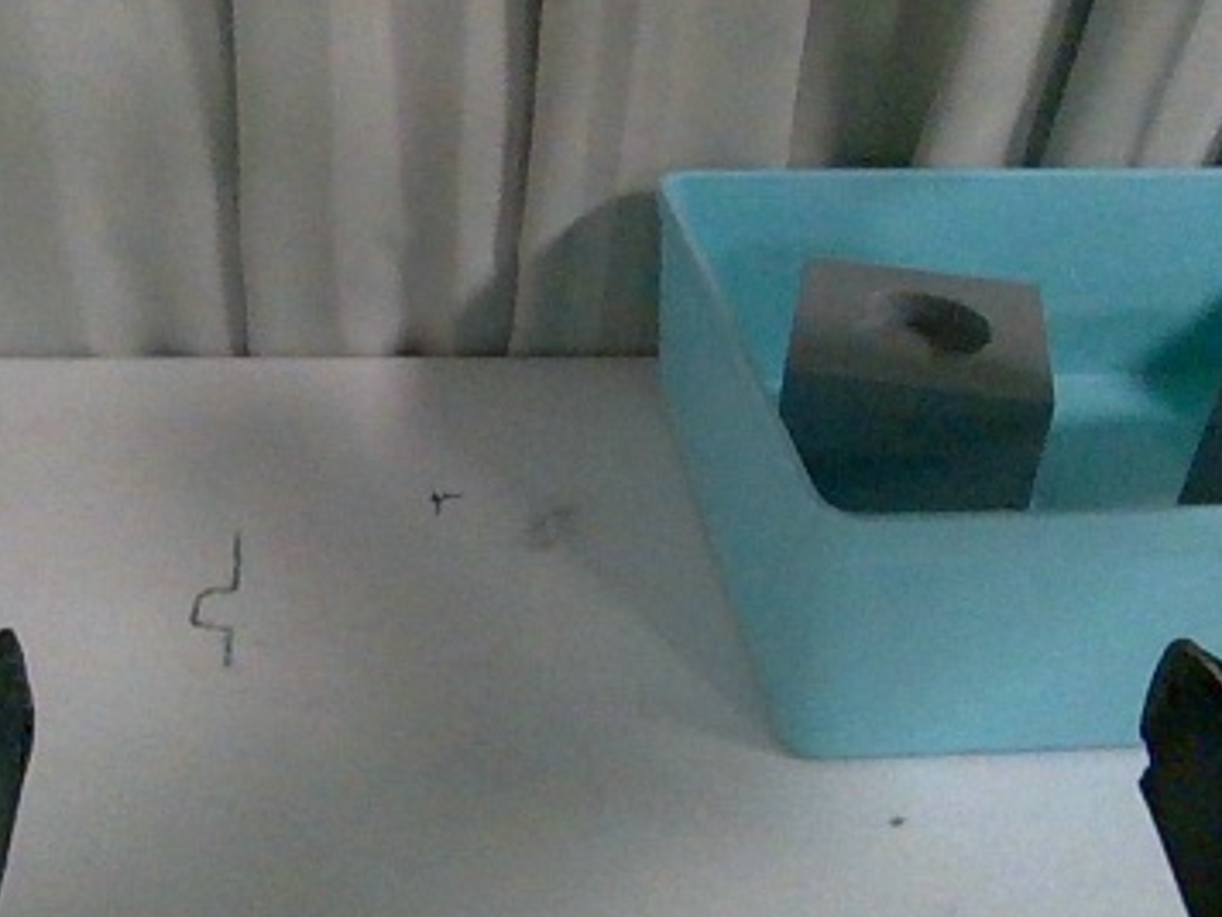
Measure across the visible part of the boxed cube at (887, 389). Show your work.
Real size ≈ 8.6 cm
Endpoints: (786, 377), (1052, 410)
Apparent size = √((1052 − 786)² + (410 − 377)²) = 268 px
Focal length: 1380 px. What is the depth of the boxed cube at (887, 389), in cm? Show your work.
Depth = focal length × real size ÷ apparent size = 1380 × 8.6 ÷ 268 = 44.3 cm
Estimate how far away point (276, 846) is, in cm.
40.1
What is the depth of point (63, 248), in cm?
58.7
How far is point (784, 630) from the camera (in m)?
0.421
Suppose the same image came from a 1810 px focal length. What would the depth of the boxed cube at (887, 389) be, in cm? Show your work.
Depth = focal length × real size ÷ apparent size = 1810 × 8.6 ÷ 268 = 58.1 cm
